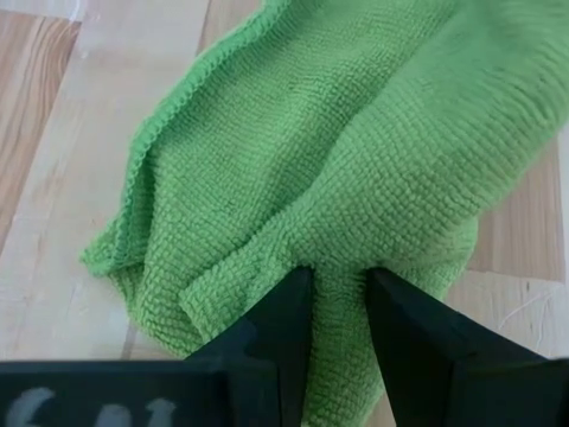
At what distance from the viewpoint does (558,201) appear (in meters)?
0.118

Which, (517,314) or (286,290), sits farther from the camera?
(517,314)

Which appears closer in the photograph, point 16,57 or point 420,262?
point 420,262

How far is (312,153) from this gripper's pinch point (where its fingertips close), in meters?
0.039

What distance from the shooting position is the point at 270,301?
0.266 ft

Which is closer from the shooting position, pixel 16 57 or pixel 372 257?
pixel 372 257

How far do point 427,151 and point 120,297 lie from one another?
9.4 cm

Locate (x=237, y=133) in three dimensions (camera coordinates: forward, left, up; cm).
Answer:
(12.1, 1.5, 2.5)

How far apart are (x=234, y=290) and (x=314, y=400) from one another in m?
0.036

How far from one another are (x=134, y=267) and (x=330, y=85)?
0.080 meters

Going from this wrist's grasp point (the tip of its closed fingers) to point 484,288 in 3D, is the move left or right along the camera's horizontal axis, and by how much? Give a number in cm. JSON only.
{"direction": "right", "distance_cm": 4.5}

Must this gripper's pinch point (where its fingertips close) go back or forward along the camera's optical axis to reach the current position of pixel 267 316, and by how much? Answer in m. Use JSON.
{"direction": "back", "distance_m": 0.035}

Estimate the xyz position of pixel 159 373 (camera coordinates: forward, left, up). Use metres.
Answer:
(0.035, 0.011, -0.014)

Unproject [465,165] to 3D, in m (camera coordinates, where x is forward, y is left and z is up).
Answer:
(0.094, -0.045, 0.012)

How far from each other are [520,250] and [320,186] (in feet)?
0.216

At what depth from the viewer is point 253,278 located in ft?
0.346

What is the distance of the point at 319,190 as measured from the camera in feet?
0.342

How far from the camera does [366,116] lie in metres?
0.110

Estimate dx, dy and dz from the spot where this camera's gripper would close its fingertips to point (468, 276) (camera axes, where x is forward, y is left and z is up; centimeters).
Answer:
(0.4, -4.1, 0.1)

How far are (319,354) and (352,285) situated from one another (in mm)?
20

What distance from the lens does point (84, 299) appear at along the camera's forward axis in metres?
0.111

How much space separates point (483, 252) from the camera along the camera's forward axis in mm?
115

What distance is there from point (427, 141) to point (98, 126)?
9.9 cm

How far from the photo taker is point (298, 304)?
8.0 centimetres

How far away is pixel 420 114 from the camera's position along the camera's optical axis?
0.333 feet
